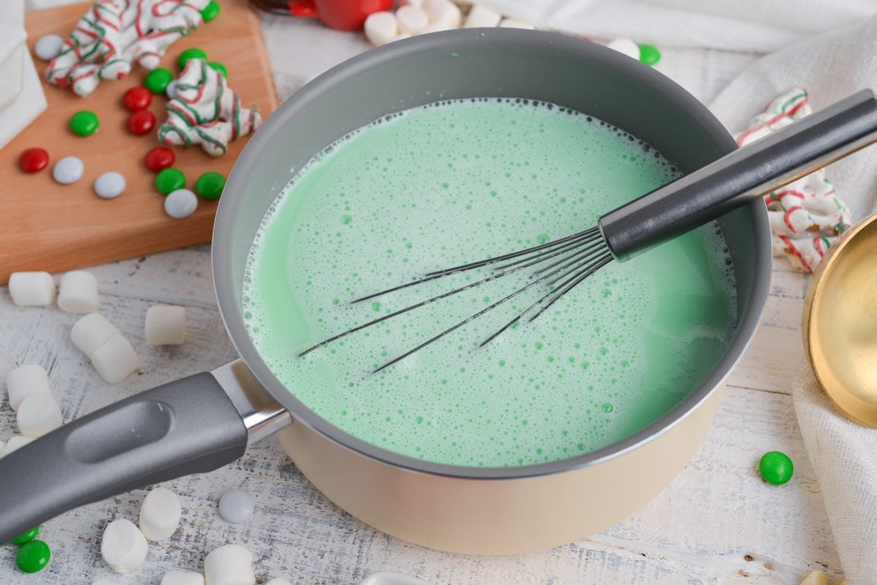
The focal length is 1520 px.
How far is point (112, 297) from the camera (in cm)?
53.3
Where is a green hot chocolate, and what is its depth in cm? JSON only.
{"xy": [461, 220], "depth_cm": 49.1}
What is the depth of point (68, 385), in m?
0.512
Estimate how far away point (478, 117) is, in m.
0.517
